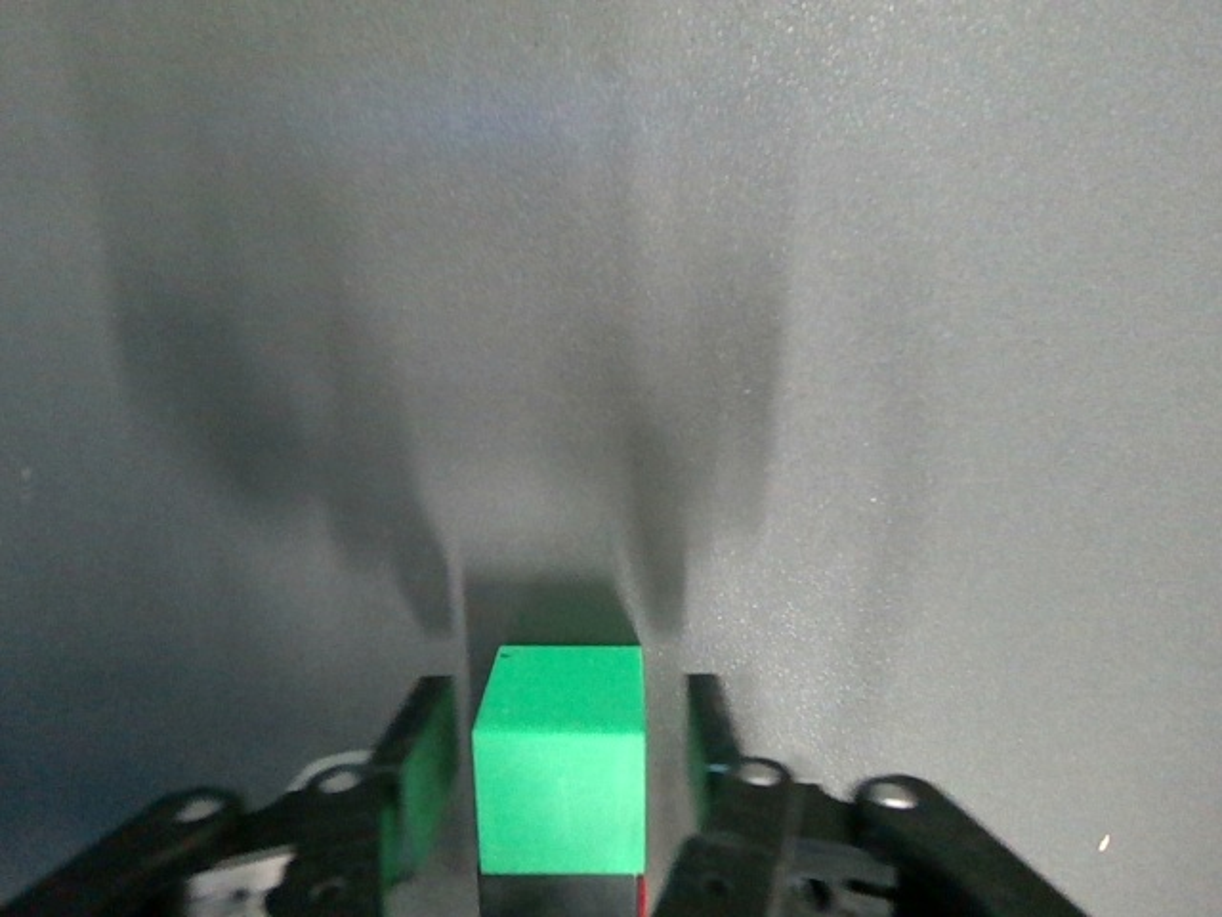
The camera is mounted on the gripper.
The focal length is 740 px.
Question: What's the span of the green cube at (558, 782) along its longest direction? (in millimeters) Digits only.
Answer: 47

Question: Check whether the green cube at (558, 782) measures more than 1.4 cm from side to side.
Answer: yes

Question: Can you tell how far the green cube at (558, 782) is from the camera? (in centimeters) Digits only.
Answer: 13.6

